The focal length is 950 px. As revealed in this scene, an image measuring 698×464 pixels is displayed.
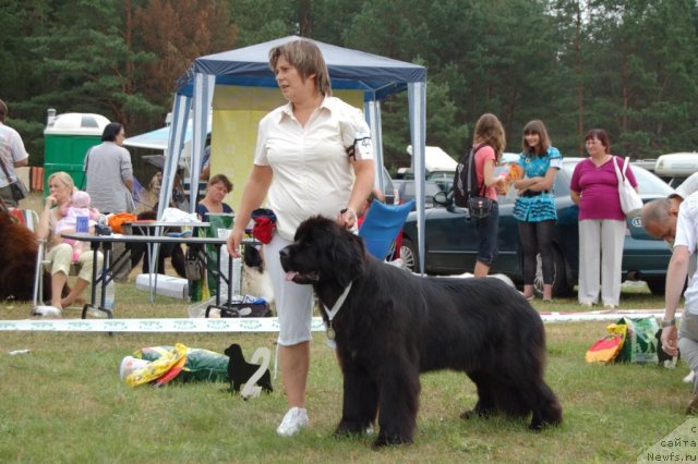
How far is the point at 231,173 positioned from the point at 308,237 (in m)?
8.64

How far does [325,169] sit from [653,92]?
1563 inches

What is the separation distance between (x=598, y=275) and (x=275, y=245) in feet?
20.8

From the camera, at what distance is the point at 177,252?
12.1 meters

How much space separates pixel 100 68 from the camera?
3847 centimetres

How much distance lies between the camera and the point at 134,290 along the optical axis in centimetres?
1134

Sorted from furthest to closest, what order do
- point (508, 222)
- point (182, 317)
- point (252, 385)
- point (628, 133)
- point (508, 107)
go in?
point (508, 107)
point (628, 133)
point (508, 222)
point (182, 317)
point (252, 385)

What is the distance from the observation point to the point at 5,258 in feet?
30.7

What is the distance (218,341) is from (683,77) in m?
37.2

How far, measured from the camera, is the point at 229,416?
4.95 meters

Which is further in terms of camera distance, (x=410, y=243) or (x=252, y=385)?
(x=410, y=243)

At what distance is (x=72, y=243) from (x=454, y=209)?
486cm

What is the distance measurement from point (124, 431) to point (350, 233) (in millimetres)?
1522

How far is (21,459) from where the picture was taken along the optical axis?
4090 mm

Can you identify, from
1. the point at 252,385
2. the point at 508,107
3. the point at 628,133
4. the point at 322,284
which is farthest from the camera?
the point at 508,107

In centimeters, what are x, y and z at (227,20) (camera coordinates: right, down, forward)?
(-545, -950, 4269)

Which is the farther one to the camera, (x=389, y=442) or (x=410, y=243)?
(x=410, y=243)

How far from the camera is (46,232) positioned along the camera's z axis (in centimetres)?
877

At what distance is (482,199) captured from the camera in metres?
9.69

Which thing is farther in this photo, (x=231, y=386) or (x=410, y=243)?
(x=410, y=243)

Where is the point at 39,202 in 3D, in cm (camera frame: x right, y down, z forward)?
(-987, -96, 3044)

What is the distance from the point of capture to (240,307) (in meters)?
8.38

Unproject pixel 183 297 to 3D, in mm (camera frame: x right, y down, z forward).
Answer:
(-1790, 715, 10328)
